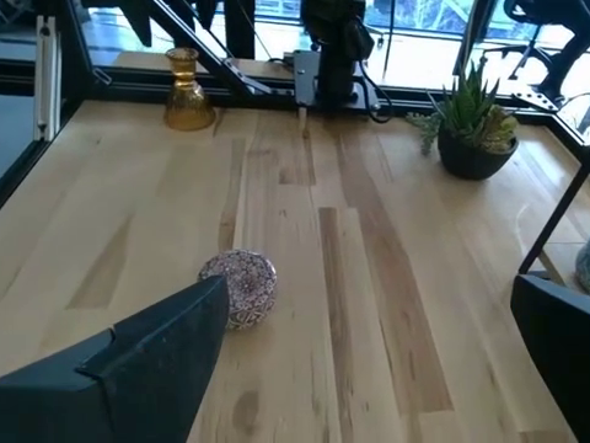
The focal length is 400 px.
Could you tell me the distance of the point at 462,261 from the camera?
39.9 centimetres

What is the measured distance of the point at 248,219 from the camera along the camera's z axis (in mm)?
433

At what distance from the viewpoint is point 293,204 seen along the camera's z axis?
45.3 centimetres

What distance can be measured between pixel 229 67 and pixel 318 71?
0.430 ft

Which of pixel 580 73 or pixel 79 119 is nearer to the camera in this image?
pixel 79 119

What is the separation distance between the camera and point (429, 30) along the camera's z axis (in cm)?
341.9

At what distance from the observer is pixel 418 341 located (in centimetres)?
33.0

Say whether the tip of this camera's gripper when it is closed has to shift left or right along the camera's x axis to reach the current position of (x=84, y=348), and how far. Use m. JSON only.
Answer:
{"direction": "left", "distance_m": 0.058}

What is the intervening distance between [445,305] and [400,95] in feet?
1.343

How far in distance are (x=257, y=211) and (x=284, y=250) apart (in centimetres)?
6.5

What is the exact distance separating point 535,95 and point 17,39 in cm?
335.2

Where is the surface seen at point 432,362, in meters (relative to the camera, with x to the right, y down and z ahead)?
(0.113, 0.116, 0.316)

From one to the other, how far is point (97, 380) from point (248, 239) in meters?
0.351

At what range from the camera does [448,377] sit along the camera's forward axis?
306 mm

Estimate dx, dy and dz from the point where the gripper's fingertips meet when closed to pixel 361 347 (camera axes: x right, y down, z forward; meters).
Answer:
(0.032, 0.085, 0.217)

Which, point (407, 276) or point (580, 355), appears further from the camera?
point (407, 276)

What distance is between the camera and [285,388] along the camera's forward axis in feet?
0.981

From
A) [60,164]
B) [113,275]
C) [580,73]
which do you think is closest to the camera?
[113,275]

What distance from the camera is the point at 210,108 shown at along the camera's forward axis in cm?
57.1

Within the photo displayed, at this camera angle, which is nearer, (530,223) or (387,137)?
(530,223)

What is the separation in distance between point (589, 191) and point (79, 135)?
2.220ft

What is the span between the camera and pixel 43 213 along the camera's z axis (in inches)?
16.77

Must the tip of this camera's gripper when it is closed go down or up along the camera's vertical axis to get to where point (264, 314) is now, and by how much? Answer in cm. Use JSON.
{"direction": "down", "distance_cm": 5.6}

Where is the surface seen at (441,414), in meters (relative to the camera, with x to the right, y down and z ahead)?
(0.110, 0.144, 0.285)

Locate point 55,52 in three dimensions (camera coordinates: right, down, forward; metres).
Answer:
(-0.295, -0.210, 0.529)

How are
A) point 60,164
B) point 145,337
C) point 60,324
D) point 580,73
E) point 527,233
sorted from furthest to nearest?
point 580,73, point 60,164, point 527,233, point 60,324, point 145,337

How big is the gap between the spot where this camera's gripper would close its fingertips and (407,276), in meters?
0.291
